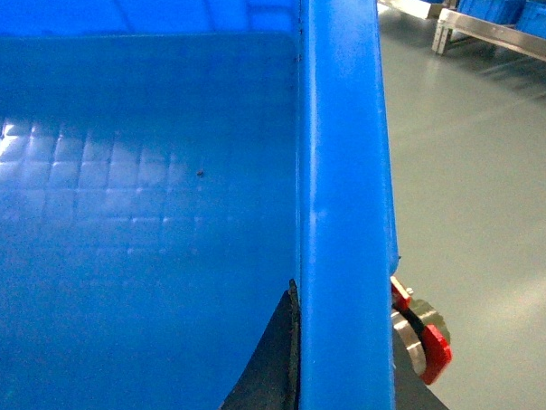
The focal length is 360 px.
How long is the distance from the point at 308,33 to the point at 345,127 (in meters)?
0.023

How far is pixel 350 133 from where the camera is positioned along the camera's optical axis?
0.071 m

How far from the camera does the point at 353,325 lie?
0.063 metres

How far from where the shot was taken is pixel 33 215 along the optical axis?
0.798 ft

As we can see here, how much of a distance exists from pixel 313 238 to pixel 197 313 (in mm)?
168

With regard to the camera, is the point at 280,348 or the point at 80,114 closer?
the point at 280,348

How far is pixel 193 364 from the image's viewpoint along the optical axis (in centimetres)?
20.7

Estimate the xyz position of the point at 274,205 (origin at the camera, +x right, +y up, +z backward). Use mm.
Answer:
(1, 0, -232)

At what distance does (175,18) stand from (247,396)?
261mm

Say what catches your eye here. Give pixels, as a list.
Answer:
- metal rack [490, 37]

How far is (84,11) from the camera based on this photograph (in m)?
0.253

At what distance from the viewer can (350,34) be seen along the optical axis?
77mm

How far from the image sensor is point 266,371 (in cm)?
6.4

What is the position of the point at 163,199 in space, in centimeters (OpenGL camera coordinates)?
(-7.2, 0.3, -23.8)

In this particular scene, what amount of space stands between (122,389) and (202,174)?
0.451 feet

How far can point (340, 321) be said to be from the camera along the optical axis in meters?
0.064

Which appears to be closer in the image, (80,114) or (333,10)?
(333,10)
